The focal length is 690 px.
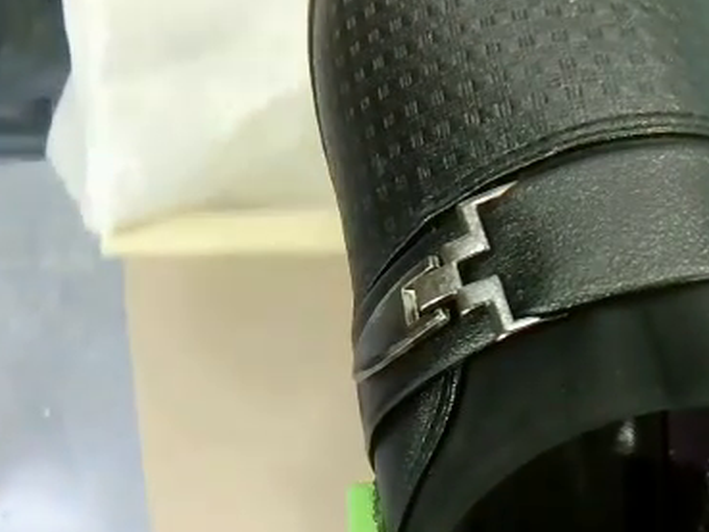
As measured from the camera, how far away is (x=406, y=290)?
0.114m

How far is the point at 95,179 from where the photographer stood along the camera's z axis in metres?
0.267

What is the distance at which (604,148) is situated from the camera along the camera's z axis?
0.344 feet

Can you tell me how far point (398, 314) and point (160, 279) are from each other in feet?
0.951

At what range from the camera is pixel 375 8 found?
0.413 ft

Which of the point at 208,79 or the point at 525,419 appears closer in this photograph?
the point at 525,419

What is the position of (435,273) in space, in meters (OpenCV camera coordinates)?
(0.013, 0.001, 0.111)

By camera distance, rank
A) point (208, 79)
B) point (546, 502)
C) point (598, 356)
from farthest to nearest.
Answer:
1. point (208, 79)
2. point (546, 502)
3. point (598, 356)

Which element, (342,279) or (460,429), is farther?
(342,279)

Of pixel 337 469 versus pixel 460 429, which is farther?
pixel 337 469

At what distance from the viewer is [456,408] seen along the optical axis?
0.103 metres

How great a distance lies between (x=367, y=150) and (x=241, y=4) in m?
0.161

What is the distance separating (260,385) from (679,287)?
0.320m

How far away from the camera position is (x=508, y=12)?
0.375ft

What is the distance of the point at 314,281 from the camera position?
14.82 inches

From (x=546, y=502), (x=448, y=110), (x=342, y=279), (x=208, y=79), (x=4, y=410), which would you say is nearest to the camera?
(x=448, y=110)

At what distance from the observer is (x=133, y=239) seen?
265mm

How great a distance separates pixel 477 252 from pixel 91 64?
212 millimetres

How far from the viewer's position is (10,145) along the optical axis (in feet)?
3.517

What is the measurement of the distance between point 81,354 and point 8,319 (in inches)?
7.18

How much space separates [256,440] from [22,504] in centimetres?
134.1

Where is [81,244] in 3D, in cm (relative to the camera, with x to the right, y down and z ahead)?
(-53.3, -5.2, 129.5)

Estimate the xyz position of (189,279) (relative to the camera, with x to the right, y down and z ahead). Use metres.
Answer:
(-0.092, 0.006, 0.379)
